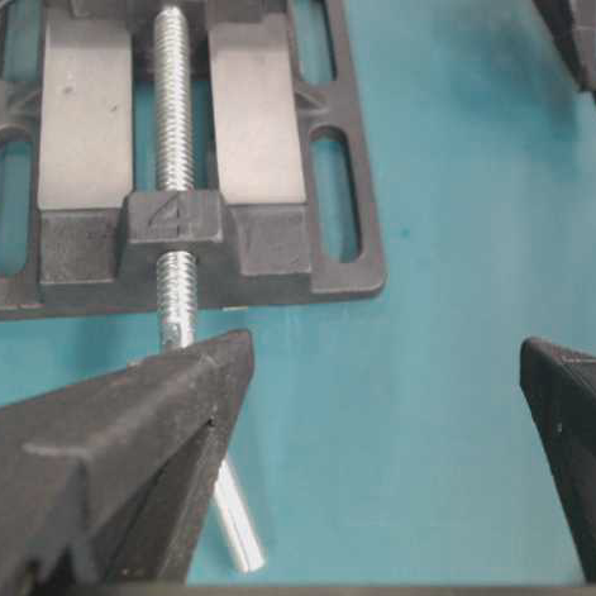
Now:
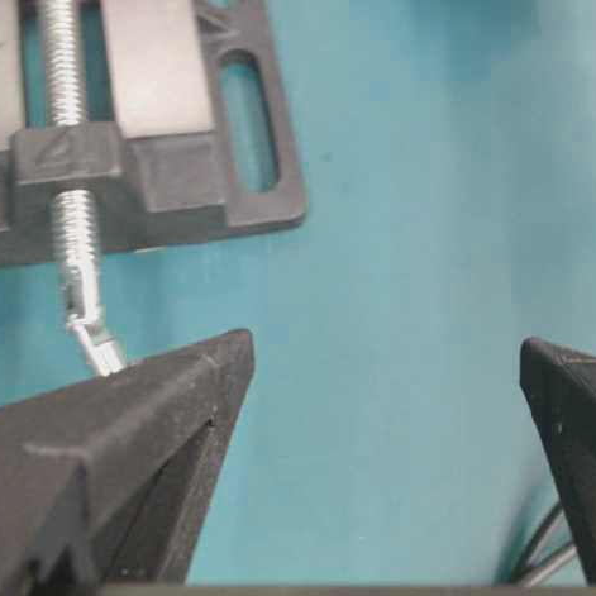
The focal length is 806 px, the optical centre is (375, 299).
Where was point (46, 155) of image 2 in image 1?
[157, 217]
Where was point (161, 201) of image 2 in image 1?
[253, 266]
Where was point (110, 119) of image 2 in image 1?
[213, 186]
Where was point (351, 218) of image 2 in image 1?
[426, 292]
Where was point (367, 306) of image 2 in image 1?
[437, 378]
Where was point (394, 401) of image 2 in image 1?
[458, 473]
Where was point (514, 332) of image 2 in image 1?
hidden
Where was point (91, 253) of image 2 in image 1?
[189, 311]
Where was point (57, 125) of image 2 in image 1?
[167, 190]
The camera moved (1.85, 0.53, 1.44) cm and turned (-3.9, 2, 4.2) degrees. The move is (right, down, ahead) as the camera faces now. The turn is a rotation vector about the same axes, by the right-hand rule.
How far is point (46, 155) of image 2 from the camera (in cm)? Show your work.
In image 1: (157, 217)
Lens distortion: small
With the camera's turn undone = (157, 217) rotated by (3.9, -2, -4.2) degrees = (117, 178)
Disparity in x = 117 - 46 = 71 px
Pixels from centre = 117 - 375 = -258 px
Depth = (focal length × move right - pixels from centre × move ahead) / disparity = (806 × 1.85 - (-258) × 1.44) / 71 = (1491.1 - (-371.52)) / 71 = 1862.62 / 71 = 26.2 cm
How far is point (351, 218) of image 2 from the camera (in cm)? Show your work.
In image 1: (426, 292)
Lens distortion: small
With the camera's turn undone = (426, 292) rotated by (3.9, -2, -4.2) degrees = (395, 234)
Disparity in x = 395 - 351 = 44 px
Pixels from centre = 395 - 375 = 20 px
Depth = (focal length × move right - pixels from centre × move ahead) / disparity = (806 × 1.85 - 20 × 1.44) / 44 = (1491.1 - 28.8) / 44 = 1462.3 / 44 = 33.2 cm
